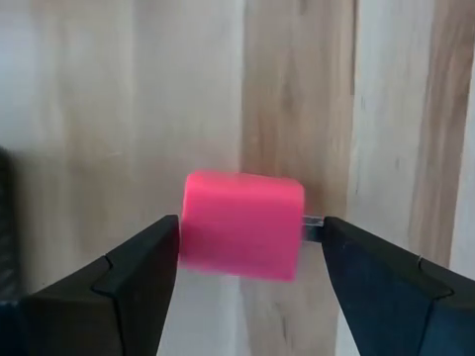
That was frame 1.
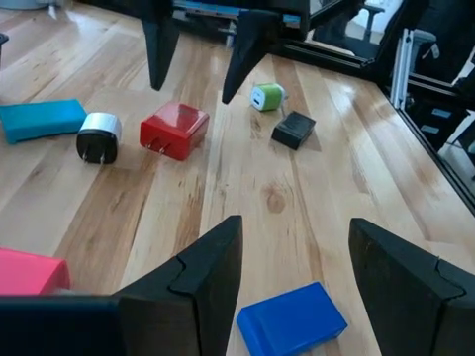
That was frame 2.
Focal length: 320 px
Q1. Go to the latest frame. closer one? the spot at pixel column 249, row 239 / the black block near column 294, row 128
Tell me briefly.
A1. Looks like the spot at pixel column 249, row 239.

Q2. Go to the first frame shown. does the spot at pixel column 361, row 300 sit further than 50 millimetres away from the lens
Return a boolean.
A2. true

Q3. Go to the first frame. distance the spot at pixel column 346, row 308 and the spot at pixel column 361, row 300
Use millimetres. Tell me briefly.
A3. Best guess: 10 millimetres.

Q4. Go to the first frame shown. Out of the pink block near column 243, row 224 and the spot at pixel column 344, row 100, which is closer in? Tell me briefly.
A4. It looks like the pink block near column 243, row 224 is nearer.

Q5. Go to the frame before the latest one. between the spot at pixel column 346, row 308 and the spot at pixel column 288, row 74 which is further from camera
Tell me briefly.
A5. Probably the spot at pixel column 288, row 74.

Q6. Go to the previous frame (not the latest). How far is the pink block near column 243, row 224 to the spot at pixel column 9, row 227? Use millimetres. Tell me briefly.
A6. I get 99 millimetres.

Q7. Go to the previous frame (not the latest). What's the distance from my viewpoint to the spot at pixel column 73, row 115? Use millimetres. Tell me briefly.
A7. Roughly 130 millimetres from the viewpoint.

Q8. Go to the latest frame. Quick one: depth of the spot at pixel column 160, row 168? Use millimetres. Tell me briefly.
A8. I'd say 298 millimetres.

